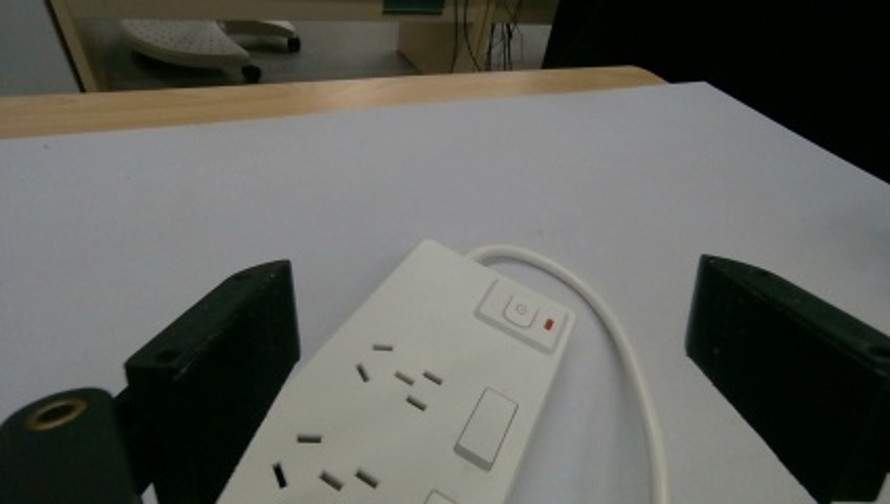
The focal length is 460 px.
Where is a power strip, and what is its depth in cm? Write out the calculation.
Location: (399, 423)
Edge pixels: (309, 362), (517, 466)
Span in the image = √((517 − 309)² + (466 − 362)²) = 233 px
Physical span ≈ 8.4 cm
Depth = focal length × physical span ÷ span in the image = 460 × 8.4 ÷ 233 = 16.6 cm
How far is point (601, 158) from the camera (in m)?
0.384
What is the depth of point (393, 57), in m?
2.074
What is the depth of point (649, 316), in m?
0.257
